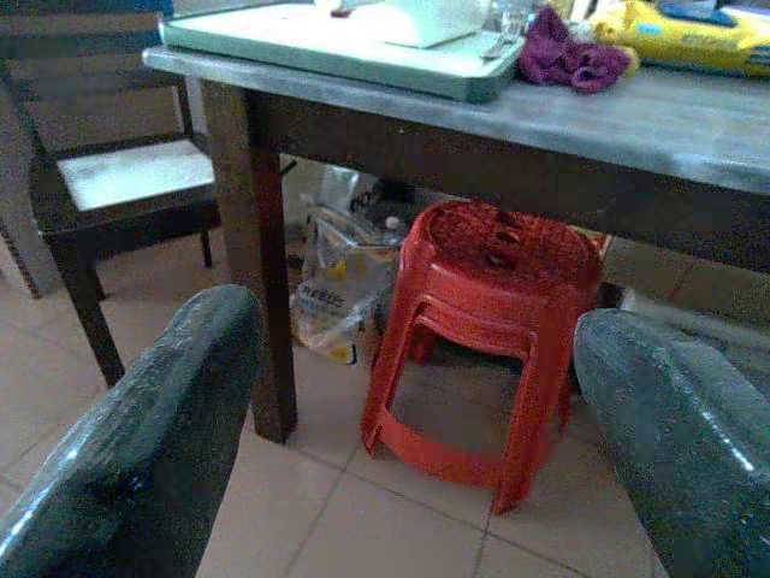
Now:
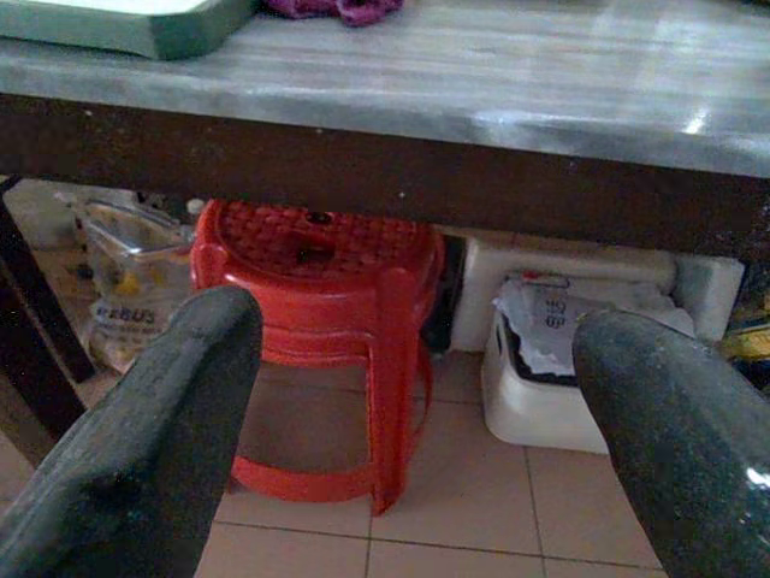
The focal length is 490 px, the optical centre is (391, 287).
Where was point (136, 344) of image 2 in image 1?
[322, 323]
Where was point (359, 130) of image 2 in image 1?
[587, 157]
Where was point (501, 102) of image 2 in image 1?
[693, 150]
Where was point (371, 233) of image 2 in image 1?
[548, 256]
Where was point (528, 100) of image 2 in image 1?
[715, 151]
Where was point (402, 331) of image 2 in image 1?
[561, 339]
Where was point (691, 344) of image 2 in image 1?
on the gripper
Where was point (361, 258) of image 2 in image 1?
[540, 272]
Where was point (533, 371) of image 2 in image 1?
hidden
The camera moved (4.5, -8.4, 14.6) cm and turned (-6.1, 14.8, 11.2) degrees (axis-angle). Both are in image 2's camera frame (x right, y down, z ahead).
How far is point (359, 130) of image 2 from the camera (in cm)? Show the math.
In image 1: (587, 157)
Lens distortion: small
Without the rotation = (587, 157) rotated by (6.1, -14.8, -11.2) degrees = (424, 86)
Parallax in x = 424 - 359 = 65 px
Pixels from centre = 424 - 391 = 33 px
Depth = (focal length * move right - pixels from centre * move ahead) / parallax = (490 * 4.5 - 33 * 14.6) / 65 = (2205 - 481.8) / 65 = 1723.2 / 65 = 26.5 cm
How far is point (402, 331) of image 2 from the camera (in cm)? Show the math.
In image 1: (561, 339)
Lens distortion: small
Without the rotation = (561, 339) rotated by (6.1, -14.8, -11.2) degrees = (430, 265)
Parallax in y = 265 - 331 = -66 px
Pixels from centre = 265 - 287 = -22 px
Depth = (focal length * move down - pixels from centre * move ahead) / parallax = (490 * (-8.4) - (-22) * 14.6) / (-66) = (-4116 - (-321.2)) / (-66) = -3794.8 / (-66) = 57.5 cm
